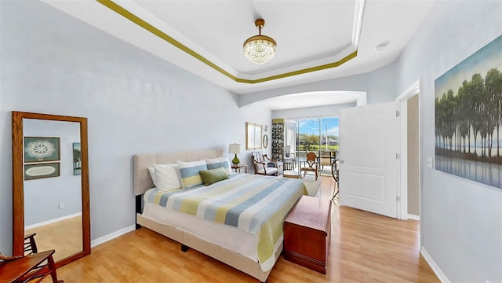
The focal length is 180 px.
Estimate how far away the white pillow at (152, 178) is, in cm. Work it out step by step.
Edges: (149, 166), (156, 187)
True size ≈ 33.2 cm
Apparent size = √((156 - 149)² + (187 - 166)²) = 22 px
Depth = focal length · true size / apparent size = 180 · 33.2 / 22 = 271.6 cm
